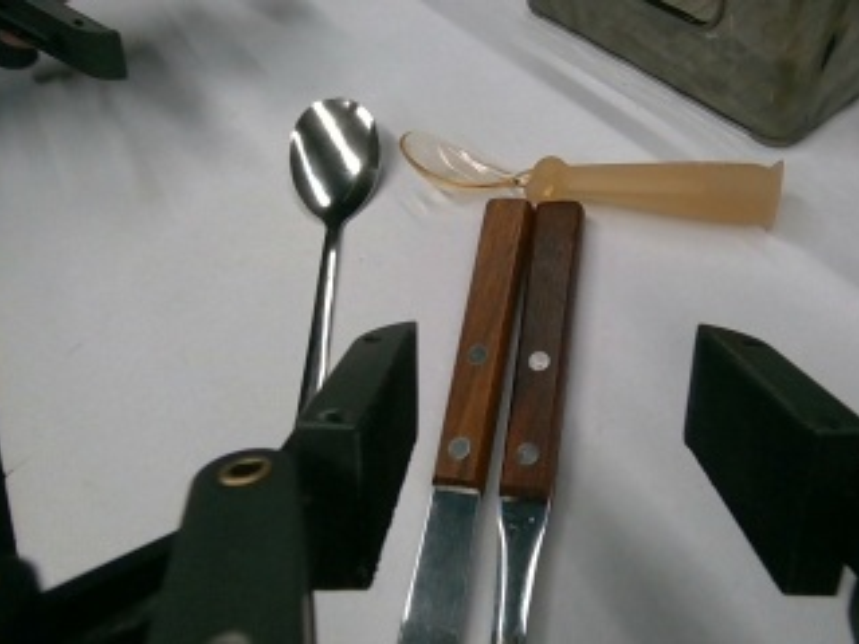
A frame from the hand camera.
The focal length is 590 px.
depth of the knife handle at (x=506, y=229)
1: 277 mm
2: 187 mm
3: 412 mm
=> 2
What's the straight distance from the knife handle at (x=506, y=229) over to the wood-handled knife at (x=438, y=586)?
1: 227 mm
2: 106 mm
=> 2
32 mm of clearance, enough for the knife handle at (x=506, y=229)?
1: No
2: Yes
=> 2
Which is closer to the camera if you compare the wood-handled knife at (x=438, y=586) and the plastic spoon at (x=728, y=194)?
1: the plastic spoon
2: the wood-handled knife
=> 2
